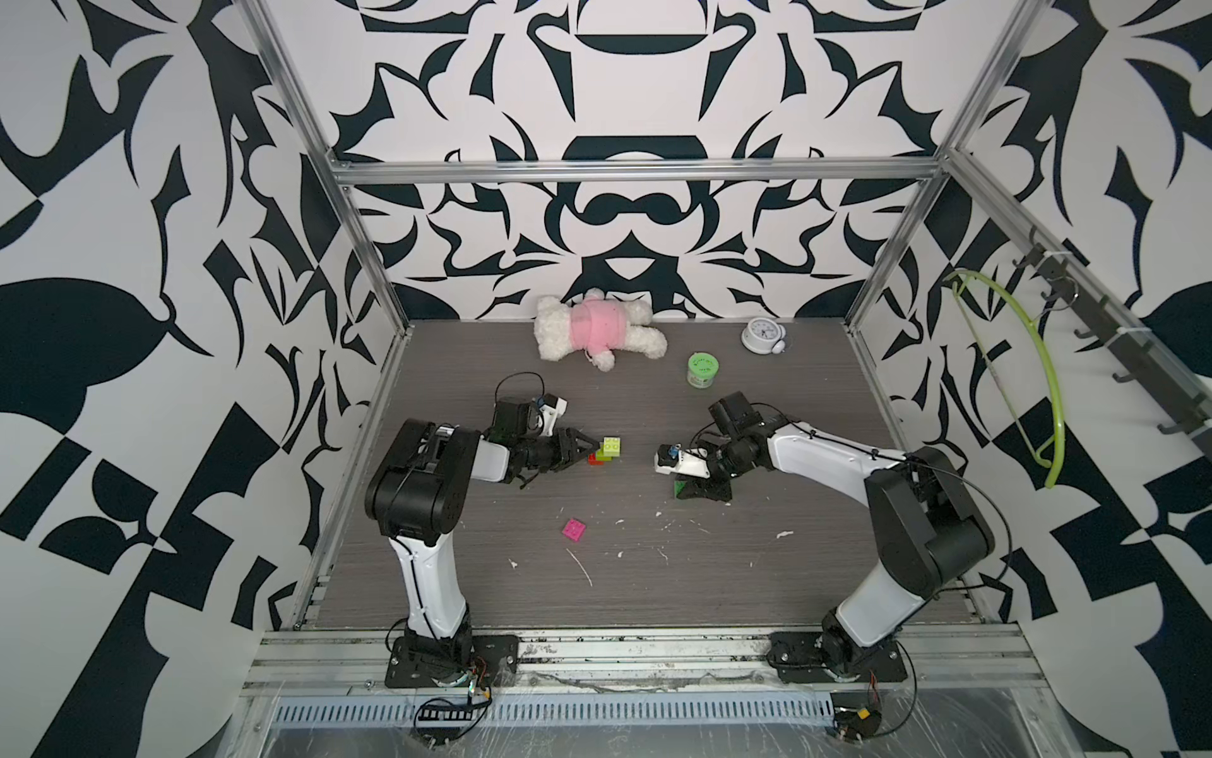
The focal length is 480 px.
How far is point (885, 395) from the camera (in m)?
1.15
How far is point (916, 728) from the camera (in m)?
0.70
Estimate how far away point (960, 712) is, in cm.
71.1
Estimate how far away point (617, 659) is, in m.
0.77
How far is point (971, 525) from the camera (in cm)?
48.8
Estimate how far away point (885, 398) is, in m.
1.14
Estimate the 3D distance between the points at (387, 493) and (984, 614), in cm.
100.5
